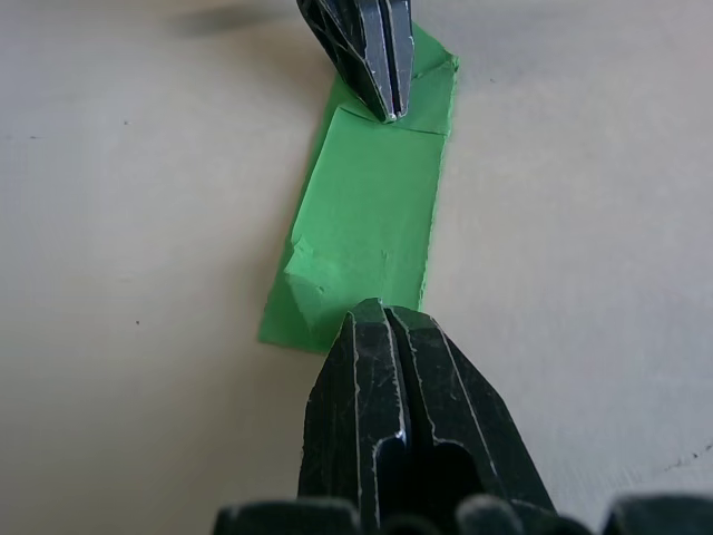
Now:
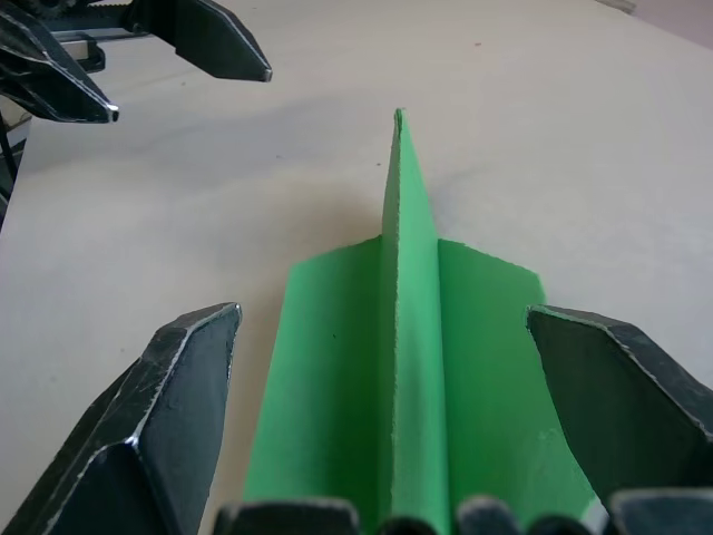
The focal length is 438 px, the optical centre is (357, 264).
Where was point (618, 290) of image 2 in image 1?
[689, 172]
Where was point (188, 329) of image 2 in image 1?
on the gripper
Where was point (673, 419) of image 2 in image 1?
on the gripper
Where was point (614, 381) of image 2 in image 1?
on the gripper
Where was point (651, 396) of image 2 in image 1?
on the gripper
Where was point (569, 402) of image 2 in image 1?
on the gripper
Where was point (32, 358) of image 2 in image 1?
out of view
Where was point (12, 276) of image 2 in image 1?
out of view
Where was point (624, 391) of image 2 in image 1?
on the gripper
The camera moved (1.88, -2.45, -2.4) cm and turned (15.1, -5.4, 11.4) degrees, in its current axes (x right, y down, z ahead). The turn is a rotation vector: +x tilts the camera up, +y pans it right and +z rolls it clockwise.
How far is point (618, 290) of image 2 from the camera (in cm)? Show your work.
In image 1: (689, 172)
Lens distortion: small
Corrected for the turn = (689, 172) rotated by (-15.1, 5.4, -11.4) degrees = (728, 216)
Shift in x = 728 - 618 = 110 px
Pixels from centre = 728 - 357 = 371 px
Depth = (focal length * move right - pixels from centre * move ahead) / shift = (438 * 1.88 - 371 * (-2.4)) / 110 = (823.44 - (-890.4)) / 110 = 1713.84 / 110 = 15.6 cm
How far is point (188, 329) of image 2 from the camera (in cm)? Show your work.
In image 1: it moves with the camera, so can't triangulate
Depth by eye: about 7.7 cm
